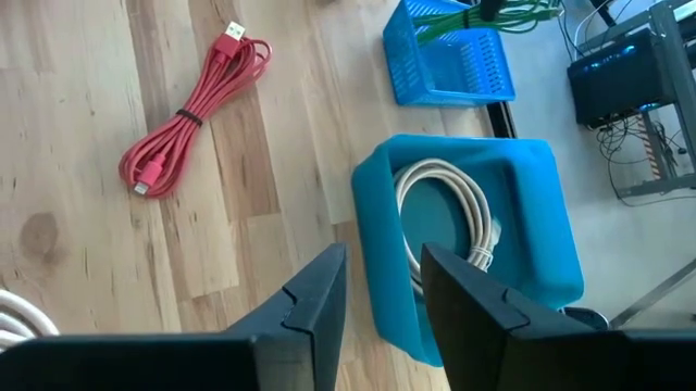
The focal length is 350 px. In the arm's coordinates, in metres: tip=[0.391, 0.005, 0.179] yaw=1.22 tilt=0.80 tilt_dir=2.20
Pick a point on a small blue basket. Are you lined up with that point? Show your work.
Small blue basket: at (450, 72)
Where the gripper would land if lowered vertically: (245, 278)
Error right in the picture ≈ 0.227 m
Error up in the picture ≈ 0.257 m
Picture right, in the arm's axes = (cos(yaw), sin(yaw)) = (cos(1.22), sin(1.22)) = (0.344, 0.939)
Picture up, in the arm's axes = (-sin(yaw), cos(yaw)) = (-0.939, 0.344)
Move = error right × picture right + error up × picture up = 0.227 × (0.344, 0.939) + 0.257 × (-0.939, 0.344) = (-0.163, 0.302) m
Goal = tip + move = (0.391, 0.005) + (-0.163, 0.302) = (0.228, 0.307) m
Distance to move = √((-0.163)² + 0.302²) = 0.343 m
Lined up (within 0.02 m)? 0.343 ≥ 0.02, so no
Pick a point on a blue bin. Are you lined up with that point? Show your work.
Blue bin: at (511, 164)
Where the gripper would land if lowered vertically: (245, 278)
Error right in the picture ≈ 0.311 m
Error up in the picture ≈ 0.147 m
Picture right, in the arm's axes = (cos(yaw), sin(yaw)) = (cos(1.22), sin(1.22)) = (0.344, 0.939)
Picture up, in the arm's axes = (-sin(yaw), cos(yaw)) = (-0.939, 0.344)
Move = error right × picture right + error up × picture up = 0.311 × (0.344, 0.939) + 0.147 × (-0.939, 0.344) = (-0.031, 0.343) m
Goal = tip + move = (0.391, 0.005) + (-0.031, 0.343) = (0.360, 0.348) m
Distance to move = √((-0.031)² + 0.343²) = 0.344 m
Lined up (within 0.02 m)? 0.344 ≥ 0.02, so no
